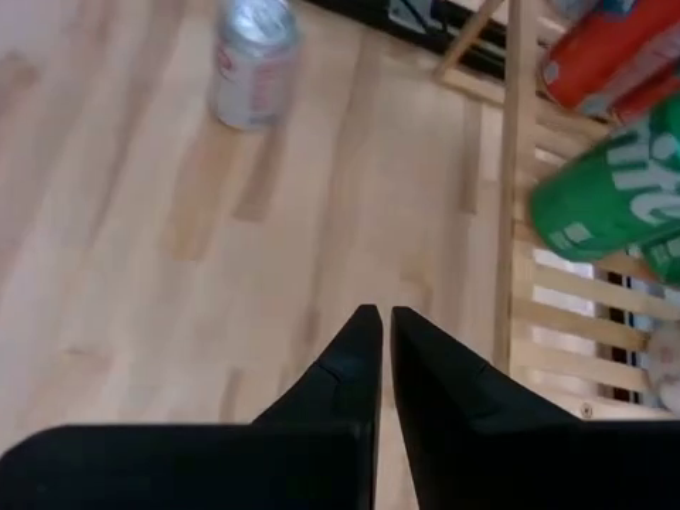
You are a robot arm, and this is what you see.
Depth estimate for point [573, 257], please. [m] Approximately 0.291 m.
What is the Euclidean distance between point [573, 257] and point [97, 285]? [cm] Approximately 35.3 cm.
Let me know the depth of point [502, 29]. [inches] Approximately 22.5 in.
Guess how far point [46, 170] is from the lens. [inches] Approximately 15.2 in.
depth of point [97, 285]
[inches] Approximately 14.6 in.
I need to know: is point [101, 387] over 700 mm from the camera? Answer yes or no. No.
